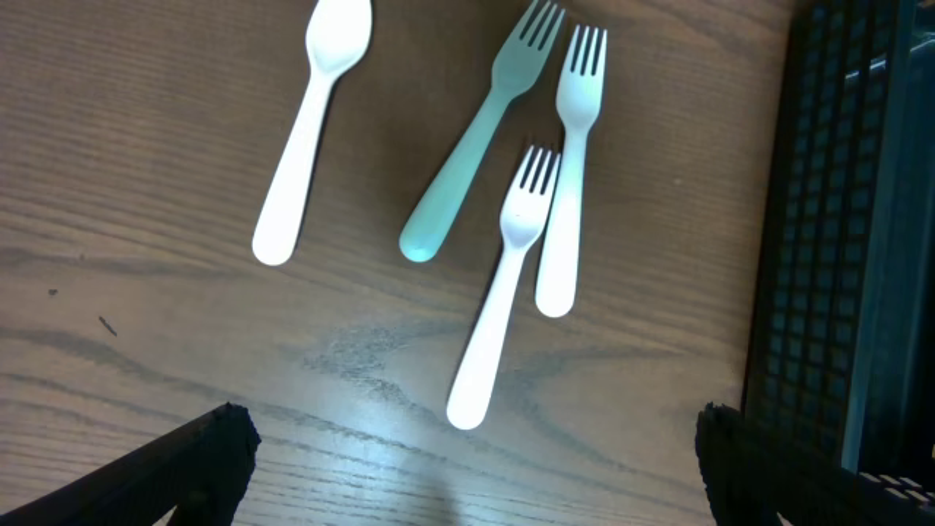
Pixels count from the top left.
Q: Does a forward move of 40 cm leave the gripper's fingertips short of the teal fork at [475, 139]?
[A] Yes
[B] No
A: [B] No
Q: From the camera's view, to reach the teal fork at [475, 139], which way must the white spoon at [311, 124] travel horizontally?
[A] right
[B] left
A: [A] right
Q: Is 10 cm forward too far, in the sense that the gripper's fingertips would go past the white spoon at [311, 124]?
[A] No
[B] Yes
A: [A] No
